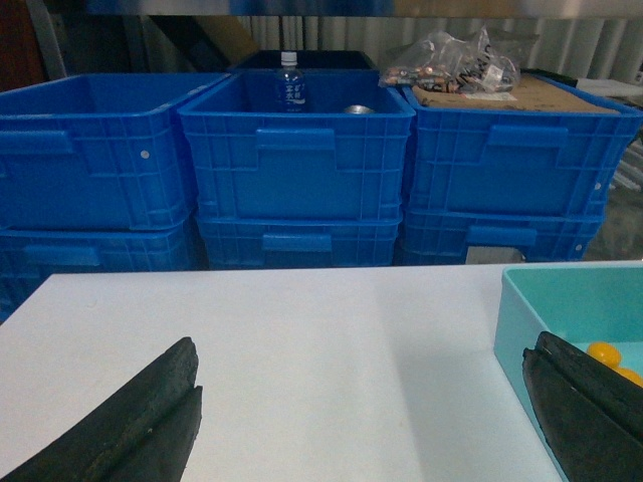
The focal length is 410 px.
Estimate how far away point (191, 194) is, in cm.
60.8
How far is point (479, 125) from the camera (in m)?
0.574
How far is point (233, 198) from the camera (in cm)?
59.6
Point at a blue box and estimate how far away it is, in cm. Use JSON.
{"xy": [325, 163], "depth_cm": 56.6}
